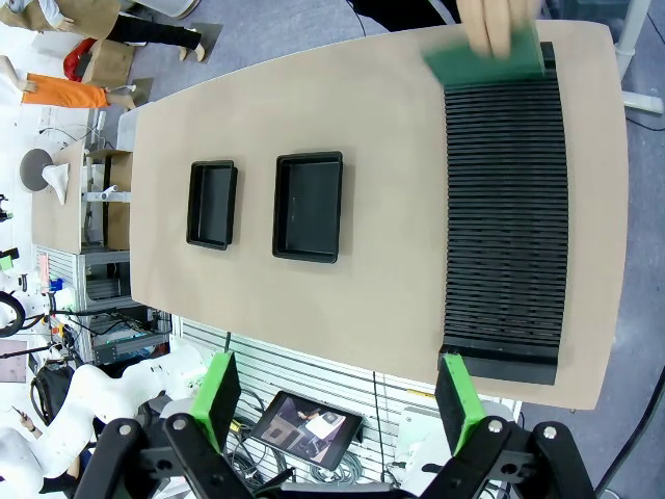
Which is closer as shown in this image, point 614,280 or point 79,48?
point 614,280

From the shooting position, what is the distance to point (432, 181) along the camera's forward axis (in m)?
0.556

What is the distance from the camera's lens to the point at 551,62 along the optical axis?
40.5 centimetres

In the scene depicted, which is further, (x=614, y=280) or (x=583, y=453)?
(x=583, y=453)

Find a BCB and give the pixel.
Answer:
[485,57]

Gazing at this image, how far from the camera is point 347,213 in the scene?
63.9cm

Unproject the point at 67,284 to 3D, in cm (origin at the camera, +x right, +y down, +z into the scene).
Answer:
(-152.1, 14.2, 175.1)

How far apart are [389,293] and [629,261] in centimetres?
110.0

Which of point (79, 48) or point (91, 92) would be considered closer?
point (91, 92)

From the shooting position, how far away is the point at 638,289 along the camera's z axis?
1038mm

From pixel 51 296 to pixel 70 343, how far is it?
319 millimetres

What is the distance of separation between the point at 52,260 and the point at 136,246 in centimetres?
148.3

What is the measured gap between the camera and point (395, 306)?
1.985 feet

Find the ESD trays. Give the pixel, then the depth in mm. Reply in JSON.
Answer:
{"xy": [308, 206], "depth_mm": 680}

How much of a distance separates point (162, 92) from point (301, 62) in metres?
2.191

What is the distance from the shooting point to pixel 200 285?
0.859m

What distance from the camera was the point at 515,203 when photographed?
47.4 centimetres

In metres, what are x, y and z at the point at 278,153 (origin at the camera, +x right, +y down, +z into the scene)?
(-0.104, -0.209, 0.706)

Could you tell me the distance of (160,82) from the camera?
2336 millimetres
